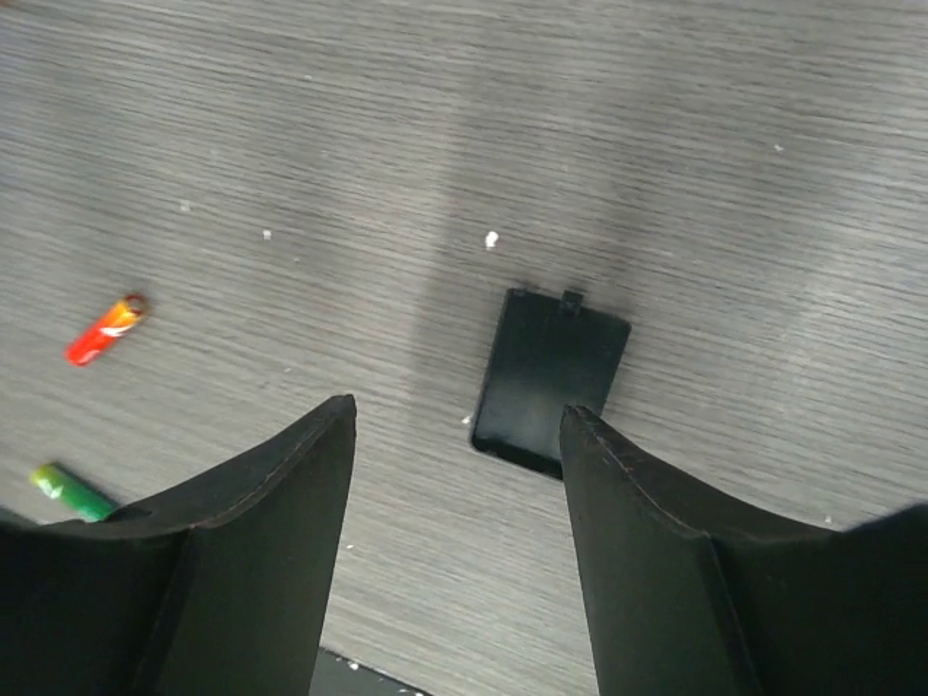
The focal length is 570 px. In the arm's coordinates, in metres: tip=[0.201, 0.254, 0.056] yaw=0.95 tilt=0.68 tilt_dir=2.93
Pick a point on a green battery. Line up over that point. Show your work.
Green battery: at (60, 485)
Where the gripper would land: (494, 374)
Error right in the image ≈ -0.199 m
Error up in the image ≈ -0.070 m
Image right, in the arm's axes = (cos(yaw), sin(yaw)) = (cos(0.95), sin(0.95)) = (0.582, 0.813)
Image up, in the arm's axes = (-sin(yaw), cos(yaw)) = (-0.813, 0.582)
Move = error right × image right + error up × image up = -0.199 × (0.582, 0.813) + (-0.070) × (-0.813, 0.582) = (-0.059, -0.203) m
Target = tip + move = (0.201, 0.254) + (-0.059, -0.203) = (0.142, 0.051) m
Distance to move = √((-0.059)² + (-0.203)²) = 0.211 m
Lined up already (within 0.02 m)? 0.211 ≥ 0.02, so no
